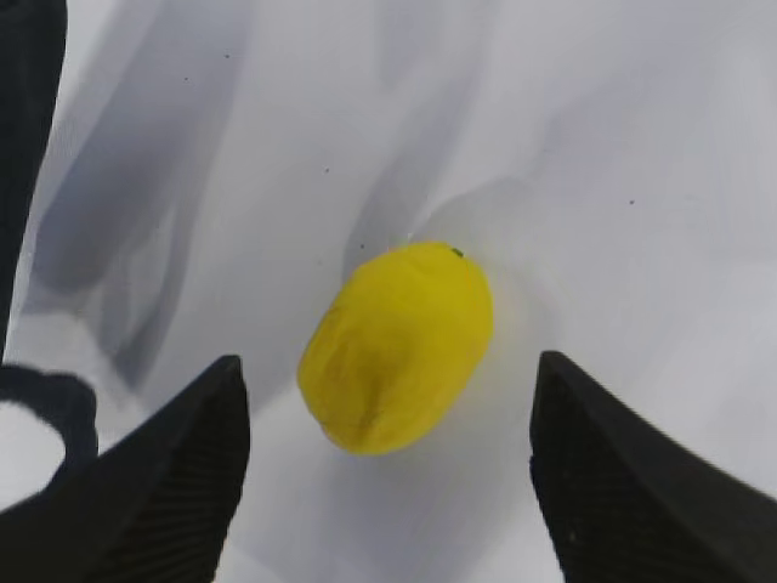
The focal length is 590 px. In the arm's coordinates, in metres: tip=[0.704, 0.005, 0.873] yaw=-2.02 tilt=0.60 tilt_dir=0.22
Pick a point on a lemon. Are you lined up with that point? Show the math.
Lemon: at (397, 345)
Spot straight below the gripper: (453, 364)
Gap right in the image ≈ -0.013 m
Gap up in the image ≈ 0.006 m
Image right, in the arm's axes = (cos(yaw), sin(yaw)) = (cos(-2.02), sin(-2.02)) = (-0.434, -0.901)
Image up, in the arm's axes = (-sin(yaw), cos(yaw)) = (0.901, -0.434)
Move = gap right × image right + gap up × image up = -0.013 × (-0.434, -0.901) + 0.006 × (0.901, -0.434) = (0.011, 0.009) m
New position = tip + move = (0.704, 0.005) + (0.011, 0.009) = (0.715, 0.014) m
Distance to move = √(0.011² + 0.009²) = 0.014 m
Lined up (within 0.02 m)? 0.014 < 0.02, so yes
